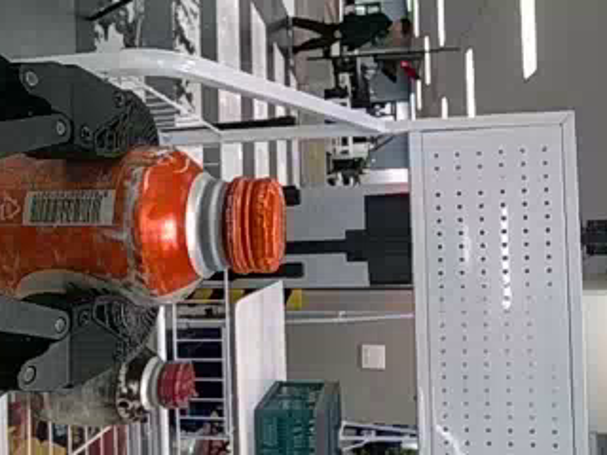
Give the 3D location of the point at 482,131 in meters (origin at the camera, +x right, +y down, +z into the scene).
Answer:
(0.217, -0.116, 0.495)

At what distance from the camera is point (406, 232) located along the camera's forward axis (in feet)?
4.661

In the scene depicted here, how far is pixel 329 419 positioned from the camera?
139.1 centimetres

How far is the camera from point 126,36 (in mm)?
1992

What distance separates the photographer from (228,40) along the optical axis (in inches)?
133.58

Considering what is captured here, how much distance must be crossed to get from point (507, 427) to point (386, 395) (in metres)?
1.732

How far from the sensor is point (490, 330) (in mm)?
497

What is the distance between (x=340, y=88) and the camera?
8422 mm

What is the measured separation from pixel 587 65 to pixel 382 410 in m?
2.614

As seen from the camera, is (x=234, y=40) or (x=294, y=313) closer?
(x=294, y=313)

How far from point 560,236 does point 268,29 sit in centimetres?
476.8

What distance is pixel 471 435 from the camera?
1.608 feet

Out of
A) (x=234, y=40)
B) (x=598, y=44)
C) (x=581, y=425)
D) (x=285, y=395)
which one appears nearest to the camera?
(x=581, y=425)

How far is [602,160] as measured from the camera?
2554mm

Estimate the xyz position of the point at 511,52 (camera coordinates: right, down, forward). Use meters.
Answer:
(2.094, -1.772, 4.113)

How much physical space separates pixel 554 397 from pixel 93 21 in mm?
2067

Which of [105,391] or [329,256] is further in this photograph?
[329,256]

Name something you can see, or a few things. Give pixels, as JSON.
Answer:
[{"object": "silvery ring", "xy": [205, 224]}, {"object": "bottle", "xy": [165, 228]}]
